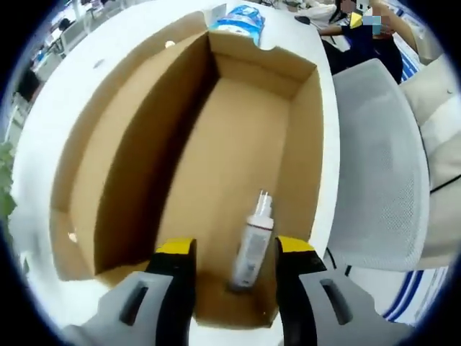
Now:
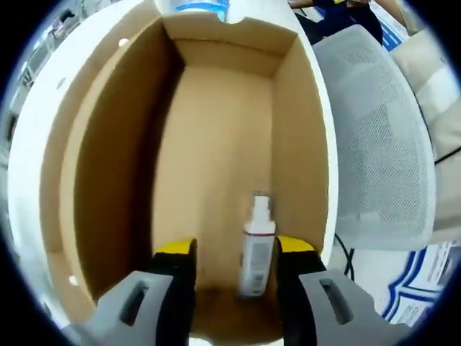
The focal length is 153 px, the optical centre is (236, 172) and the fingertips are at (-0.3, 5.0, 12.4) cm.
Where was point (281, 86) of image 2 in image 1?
[296, 108]
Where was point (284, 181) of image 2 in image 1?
[287, 186]
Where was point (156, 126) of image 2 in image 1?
[186, 126]
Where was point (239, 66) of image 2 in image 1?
[265, 86]
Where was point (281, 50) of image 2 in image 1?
[301, 78]
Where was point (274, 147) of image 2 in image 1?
[284, 159]
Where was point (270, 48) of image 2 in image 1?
[292, 75]
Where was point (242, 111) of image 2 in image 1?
[261, 125]
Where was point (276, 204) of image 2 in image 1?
[277, 205]
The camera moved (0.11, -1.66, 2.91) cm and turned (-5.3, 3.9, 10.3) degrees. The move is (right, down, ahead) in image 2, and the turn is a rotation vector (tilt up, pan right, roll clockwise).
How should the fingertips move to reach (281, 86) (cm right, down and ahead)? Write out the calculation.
Same point in image 1: (296, 108)
Lens distortion: too large to triangulate
Depth by eye ~ 15.4 cm
Right of the camera ~ 5.3 cm
Down from the camera ~ -10.1 cm
From the fingertips = (right, down, depth) - fingertips = (5.3, -10.1, 15.4) - (-0.3, 5.0, 12.4) = (5.6, -15.1, 3.0) cm
Between the fingers? no
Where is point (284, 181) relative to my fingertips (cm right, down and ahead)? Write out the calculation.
Same point in image 1: (287, 186)
Lens distortion: small
With the camera's turn undone = (287, 186) rotated by (5.3, -3.9, -10.3) degrees = (276, 164)
Parallax in y = 164 - 181 = -17 px
Pixels from centre = 164 - 172 = -8 px
Depth = (focal length * move down - pixels from centre * move ahead) / parallax = (153 * (-1.66) - (-8) * 2.91) / (-17) = (-253.98 - (-23.28)) / (-17) = -230.7 / (-17) = 13.6 cm
Right of the camera ~ 4.5 cm
Down from the camera ~ 0.9 cm
From the fingertips = (right, down, depth) - fingertips = (4.5, 0.9, 13.6) - (-0.3, 5.0, 12.4) = (4.8, -4.1, 1.2) cm
Between the fingers? no
